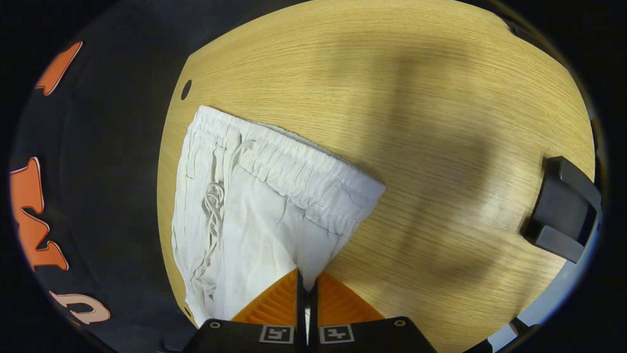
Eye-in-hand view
Query: Pick the farther one: the surface at (361, 61) or the surface at (405, 311).
Result: Of the surface at (361, 61) and the surface at (405, 311), the more distant from the viewpoint is the surface at (361, 61).
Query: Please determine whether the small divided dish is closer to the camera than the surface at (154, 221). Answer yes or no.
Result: I can't spot any small divided dish.
Query: Can you see an elastic waistband? Answer yes or no.
Result: yes
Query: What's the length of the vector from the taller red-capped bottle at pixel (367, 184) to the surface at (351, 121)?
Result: I can't see the taller red-capped bottle here.
Query: In this picture, how far from the camera is the surface at (331, 310)?
Result: In this image, the depth of the surface at (331, 310) is roughly 8.1 cm.
Query: Camera-to-drawstring range?
Result: The range from the camera to the drawstring is 22.5 cm.
